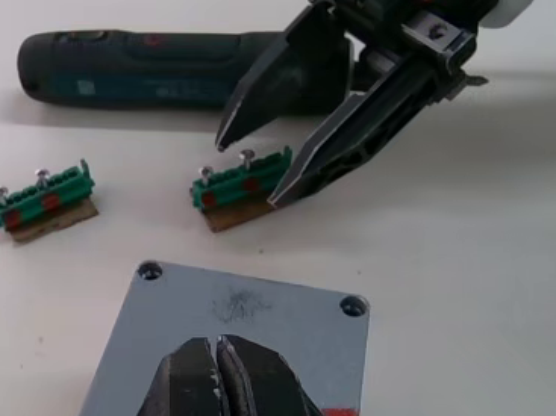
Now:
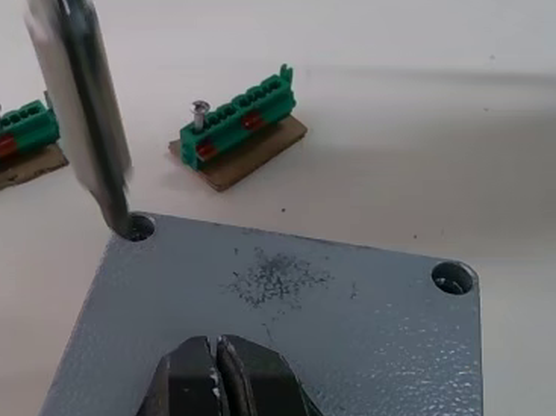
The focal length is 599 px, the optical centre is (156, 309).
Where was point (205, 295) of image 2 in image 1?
[191, 313]
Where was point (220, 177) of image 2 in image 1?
[217, 222]
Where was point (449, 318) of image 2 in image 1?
[350, 333]
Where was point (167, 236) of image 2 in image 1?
[170, 277]
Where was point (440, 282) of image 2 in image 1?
[346, 308]
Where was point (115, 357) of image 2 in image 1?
[133, 352]
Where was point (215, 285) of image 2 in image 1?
[198, 306]
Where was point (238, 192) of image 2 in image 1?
[229, 236]
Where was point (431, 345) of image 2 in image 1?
[332, 344]
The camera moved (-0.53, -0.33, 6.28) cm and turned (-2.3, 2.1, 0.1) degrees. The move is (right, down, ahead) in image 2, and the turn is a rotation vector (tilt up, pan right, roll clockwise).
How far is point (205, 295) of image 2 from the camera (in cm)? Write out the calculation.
In image 1: (191, 313)
Lens distortion: small
Without the rotation = (191, 313) rotated by (2.3, -2.1, -0.1) degrees = (169, 289)
Disparity in x = 169 - 205 = -36 px
Pixels from centre = 169 - 156 = 13 px
Depth = (focal length * move right - pixels from centre * move ahead) / disparity = (599 * (-0.53) - 13 * 6.28) / (-36) = (-317.47 - 81.64) / (-36) = -399.11 / (-36) = 11.1 cm
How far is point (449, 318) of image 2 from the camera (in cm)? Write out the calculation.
In image 1: (350, 333)
Lens distortion: small
Without the rotation = (350, 333) rotated by (2.3, -2.1, -0.1) degrees = (326, 308)
Disparity in x = 326 - 449 = -123 px
Pixels from centre = 326 - 156 = 170 px
Depth = (focal length * move right - pixels from centre * move ahead) / disparity = (599 * (-0.53) - 170 * 6.28) / (-123) = (-317.47 - 1067.6) / (-123) = -1385.07 / (-123) = 11.3 cm
